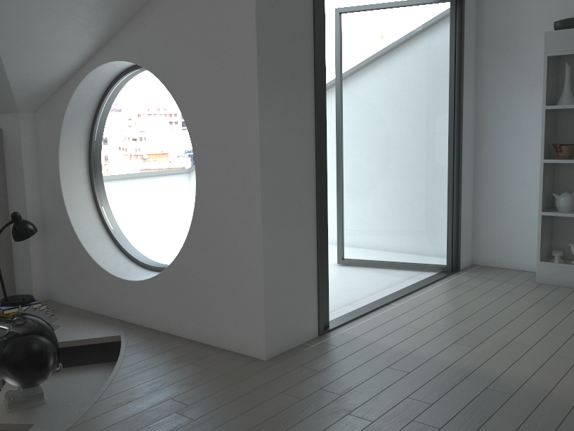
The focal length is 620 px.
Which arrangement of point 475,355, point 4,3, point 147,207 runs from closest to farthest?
point 4,3 < point 475,355 < point 147,207

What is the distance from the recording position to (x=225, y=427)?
275 cm

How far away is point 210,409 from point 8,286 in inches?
108

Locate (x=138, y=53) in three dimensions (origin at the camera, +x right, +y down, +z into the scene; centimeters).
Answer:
(-94, -102, 389)

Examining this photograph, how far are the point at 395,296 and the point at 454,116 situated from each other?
172 cm

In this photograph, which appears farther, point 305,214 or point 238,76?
point 305,214

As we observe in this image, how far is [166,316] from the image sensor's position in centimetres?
403

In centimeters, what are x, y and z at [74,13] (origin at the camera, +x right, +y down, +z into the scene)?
(-124, -118, 359)

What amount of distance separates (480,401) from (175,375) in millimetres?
1559

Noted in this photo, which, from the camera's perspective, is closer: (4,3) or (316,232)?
(4,3)

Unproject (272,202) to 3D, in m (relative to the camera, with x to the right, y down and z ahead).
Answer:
(-0.08, -0.07, 3.49)

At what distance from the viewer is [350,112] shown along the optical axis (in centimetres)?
2707

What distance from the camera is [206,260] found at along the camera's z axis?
3.73 meters

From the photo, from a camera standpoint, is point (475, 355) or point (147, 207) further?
point (147, 207)

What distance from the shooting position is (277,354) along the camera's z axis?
11.9 ft

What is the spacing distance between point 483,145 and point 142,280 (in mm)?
3321

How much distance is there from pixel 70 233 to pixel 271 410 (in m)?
2.42

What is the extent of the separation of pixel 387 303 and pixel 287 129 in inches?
67.5

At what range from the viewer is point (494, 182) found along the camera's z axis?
566 cm

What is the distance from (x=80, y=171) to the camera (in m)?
4.74

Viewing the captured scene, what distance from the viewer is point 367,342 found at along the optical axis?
381cm

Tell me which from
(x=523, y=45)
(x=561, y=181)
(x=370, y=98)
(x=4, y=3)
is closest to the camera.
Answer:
(x=4, y=3)

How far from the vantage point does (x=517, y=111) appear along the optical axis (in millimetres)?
5470
